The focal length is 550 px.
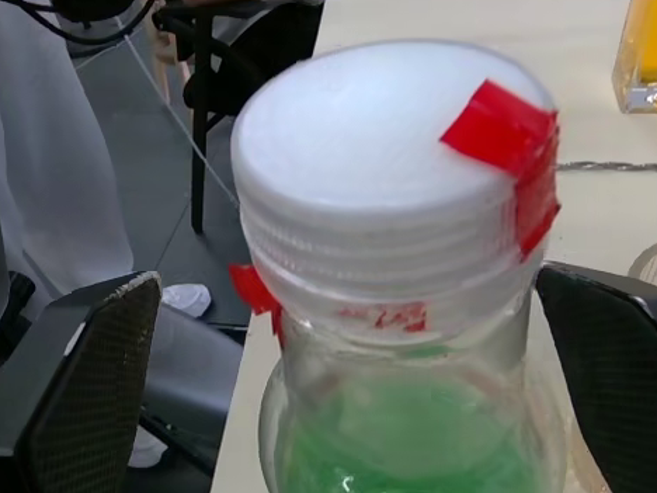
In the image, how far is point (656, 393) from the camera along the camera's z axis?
7.1cm

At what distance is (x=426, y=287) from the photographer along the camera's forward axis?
0.202ft

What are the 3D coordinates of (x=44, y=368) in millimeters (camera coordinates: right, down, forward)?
(-33, 14, 62)

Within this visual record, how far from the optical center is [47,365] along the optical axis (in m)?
0.062

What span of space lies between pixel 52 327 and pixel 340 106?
0.046m

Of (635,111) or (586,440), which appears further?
(635,111)

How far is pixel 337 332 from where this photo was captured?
0.071 meters

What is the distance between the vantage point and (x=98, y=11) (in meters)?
0.362

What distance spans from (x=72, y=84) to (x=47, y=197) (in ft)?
0.664

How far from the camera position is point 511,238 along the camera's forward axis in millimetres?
62

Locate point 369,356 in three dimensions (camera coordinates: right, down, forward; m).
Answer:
(0.005, 0.015, 0.076)

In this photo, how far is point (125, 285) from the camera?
0.083 m

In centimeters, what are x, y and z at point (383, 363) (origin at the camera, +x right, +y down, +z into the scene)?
(0.8, 1.6, 7.7)

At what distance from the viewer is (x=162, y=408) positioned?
18.13 inches

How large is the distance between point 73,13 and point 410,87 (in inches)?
14.29

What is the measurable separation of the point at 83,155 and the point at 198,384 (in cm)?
66.8

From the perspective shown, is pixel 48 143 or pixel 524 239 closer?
pixel 524 239

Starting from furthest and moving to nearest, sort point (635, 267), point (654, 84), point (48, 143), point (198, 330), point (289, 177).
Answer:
point (48, 143)
point (198, 330)
point (654, 84)
point (635, 267)
point (289, 177)

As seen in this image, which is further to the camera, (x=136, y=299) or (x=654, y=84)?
(x=654, y=84)

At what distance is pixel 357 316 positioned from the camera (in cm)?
6.5

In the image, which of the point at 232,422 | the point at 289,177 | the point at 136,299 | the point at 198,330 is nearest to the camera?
the point at 289,177

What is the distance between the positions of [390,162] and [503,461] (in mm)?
62
